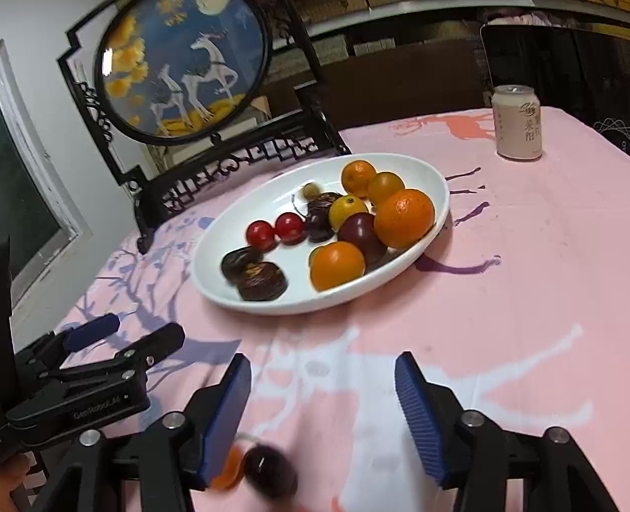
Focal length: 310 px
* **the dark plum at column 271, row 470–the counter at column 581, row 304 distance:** 21 cm
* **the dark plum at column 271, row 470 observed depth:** 12 cm
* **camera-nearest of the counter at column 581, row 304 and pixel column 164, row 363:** the counter at column 581, row 304
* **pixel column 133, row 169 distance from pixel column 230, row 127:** 85 cm
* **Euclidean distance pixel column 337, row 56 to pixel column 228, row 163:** 82 cm
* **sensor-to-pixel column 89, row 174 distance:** 110 cm
